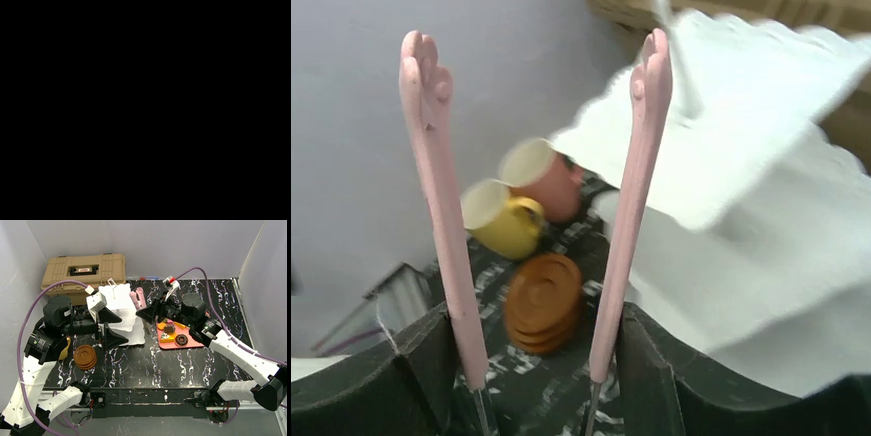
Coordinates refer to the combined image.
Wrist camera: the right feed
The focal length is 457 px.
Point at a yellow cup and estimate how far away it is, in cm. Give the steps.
Position in the image: (500, 220)
Endpoints: (486, 246), (512, 195)
Apparent size = √((512 − 486)² + (246 − 195)²) = 57 px
Real size ≈ 8.0 cm
Depth = focal length × real size ÷ apparent size = 457 × 8.0 ÷ 57 = 64.1 cm
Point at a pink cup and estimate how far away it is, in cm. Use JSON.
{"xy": [544, 177], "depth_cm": 58.1}
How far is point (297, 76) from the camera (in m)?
0.560
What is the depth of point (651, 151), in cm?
10.8
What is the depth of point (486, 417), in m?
0.547
